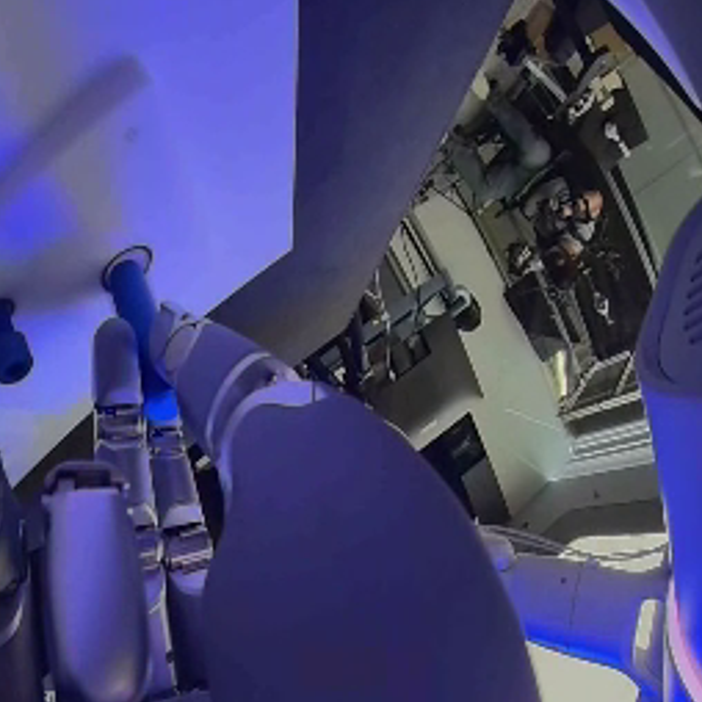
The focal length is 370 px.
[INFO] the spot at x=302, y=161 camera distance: 18.0 centimetres
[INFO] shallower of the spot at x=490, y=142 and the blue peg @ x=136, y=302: The blue peg @ x=136, y=302
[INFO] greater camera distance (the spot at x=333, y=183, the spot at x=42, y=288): The spot at x=333, y=183
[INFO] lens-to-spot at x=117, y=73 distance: 7.5 centimetres
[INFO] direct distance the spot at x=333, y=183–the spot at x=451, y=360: 145.3 centimetres
